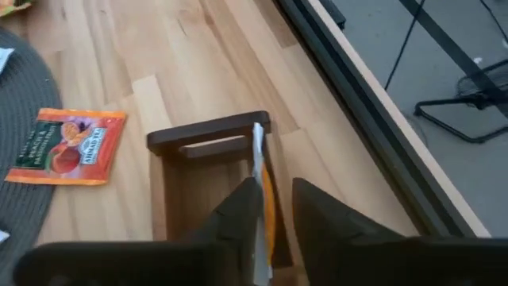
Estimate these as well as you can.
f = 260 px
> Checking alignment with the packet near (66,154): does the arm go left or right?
left
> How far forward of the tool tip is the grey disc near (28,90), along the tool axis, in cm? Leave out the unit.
14.0
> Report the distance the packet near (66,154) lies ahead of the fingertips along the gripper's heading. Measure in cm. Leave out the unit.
9.3
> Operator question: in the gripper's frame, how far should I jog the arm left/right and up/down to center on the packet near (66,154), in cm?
left 15.9; down 2.4
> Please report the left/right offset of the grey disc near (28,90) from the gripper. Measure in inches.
left 8.5
